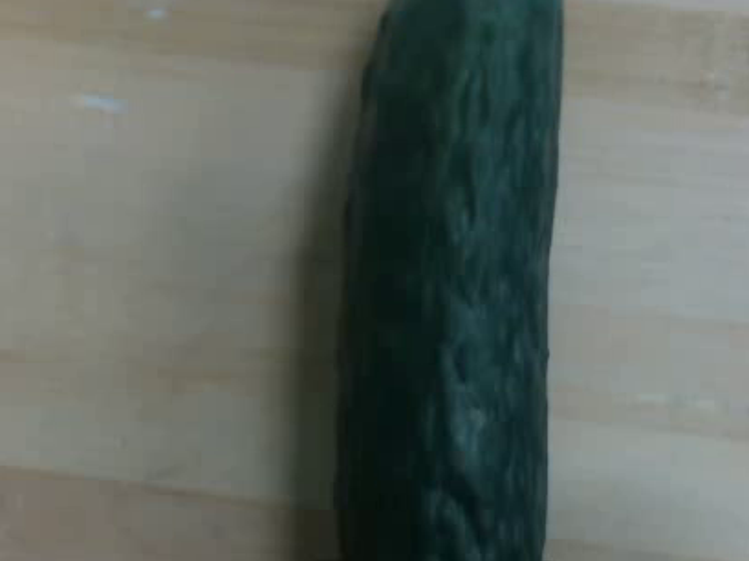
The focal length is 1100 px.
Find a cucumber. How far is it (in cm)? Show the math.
Location: (453, 178)
Edges: (339, 380), (544, 387)
Apparent span = sqrt((544 - 339)**2 + (387 - 380)**2) = 205 px
Physical span ~ 3.0 cm
Depth = focal length * physical span / apparent span = 1100 * 3.0 / 205 = 16.1 cm
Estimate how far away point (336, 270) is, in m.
0.222
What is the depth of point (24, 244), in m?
0.226
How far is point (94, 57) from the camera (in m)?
0.234
